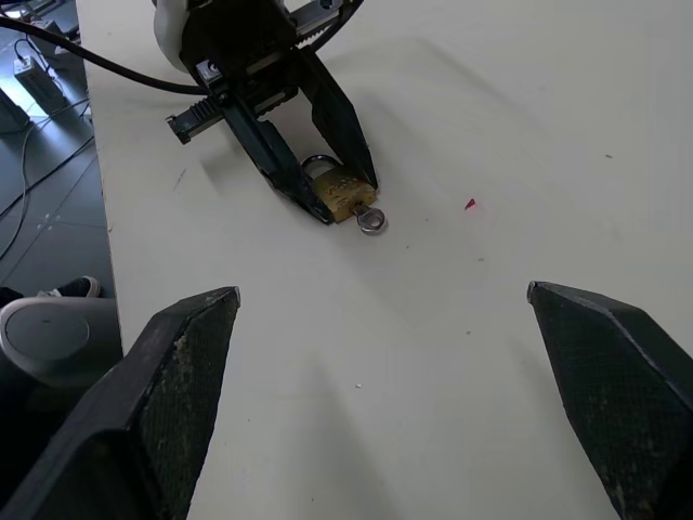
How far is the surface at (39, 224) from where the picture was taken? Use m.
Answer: ~1.063 m
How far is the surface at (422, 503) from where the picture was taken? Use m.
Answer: ~0.133 m
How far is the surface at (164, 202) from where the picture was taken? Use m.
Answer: ~0.222 m
